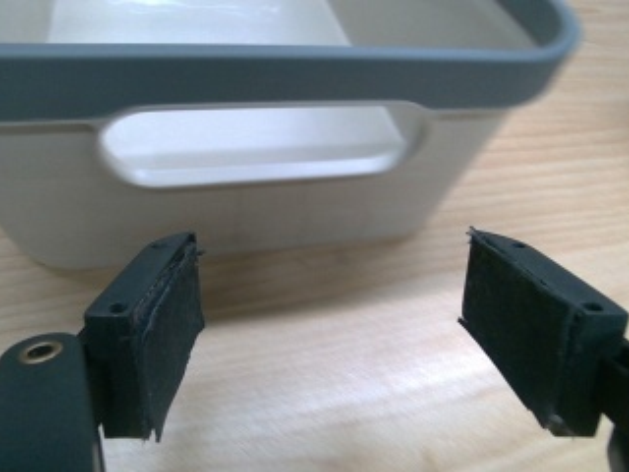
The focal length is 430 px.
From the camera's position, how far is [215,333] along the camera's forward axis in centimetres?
14.9

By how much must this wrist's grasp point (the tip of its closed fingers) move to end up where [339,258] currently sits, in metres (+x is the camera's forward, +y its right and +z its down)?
(0.066, 0.007, 0.002)

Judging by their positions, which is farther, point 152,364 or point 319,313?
point 319,313

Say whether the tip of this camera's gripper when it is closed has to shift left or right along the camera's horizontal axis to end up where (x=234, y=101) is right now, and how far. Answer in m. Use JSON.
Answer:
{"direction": "left", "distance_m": 0.021}

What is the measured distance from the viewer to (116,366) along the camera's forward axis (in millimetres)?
65

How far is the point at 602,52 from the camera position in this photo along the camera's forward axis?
357mm

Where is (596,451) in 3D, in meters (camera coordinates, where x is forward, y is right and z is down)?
(0.151, 0.096, 0.074)

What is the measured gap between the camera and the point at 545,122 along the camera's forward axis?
275 millimetres

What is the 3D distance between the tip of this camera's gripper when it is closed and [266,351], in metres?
0.052

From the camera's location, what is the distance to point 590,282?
199 millimetres

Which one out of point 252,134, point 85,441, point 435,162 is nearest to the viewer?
point 85,441

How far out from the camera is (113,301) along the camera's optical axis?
6.7 centimetres

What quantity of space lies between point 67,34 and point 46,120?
0.187m

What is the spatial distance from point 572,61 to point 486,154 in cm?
16.3

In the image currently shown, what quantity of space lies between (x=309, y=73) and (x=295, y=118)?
0.432 feet

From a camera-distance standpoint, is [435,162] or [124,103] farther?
[435,162]

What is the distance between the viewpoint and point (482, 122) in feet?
0.439

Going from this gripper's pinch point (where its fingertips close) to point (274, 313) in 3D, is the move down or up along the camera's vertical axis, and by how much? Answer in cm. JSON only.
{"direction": "down", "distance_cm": 2.1}

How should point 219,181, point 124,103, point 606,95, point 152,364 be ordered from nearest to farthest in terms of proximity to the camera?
point 152,364 < point 124,103 < point 219,181 < point 606,95

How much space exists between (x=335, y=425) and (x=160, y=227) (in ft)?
0.284

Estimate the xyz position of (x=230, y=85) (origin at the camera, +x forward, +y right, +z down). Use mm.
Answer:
(94, -19, -34)

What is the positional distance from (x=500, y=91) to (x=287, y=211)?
2.90 inches

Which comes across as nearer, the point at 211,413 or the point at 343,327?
the point at 211,413

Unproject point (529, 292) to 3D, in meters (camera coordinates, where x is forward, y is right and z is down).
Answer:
(0.081, 0.039, 0.010)

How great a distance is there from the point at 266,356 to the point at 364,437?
0.135 feet

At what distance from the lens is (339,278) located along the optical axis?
0.174 meters

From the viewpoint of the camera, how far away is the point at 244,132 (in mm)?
214
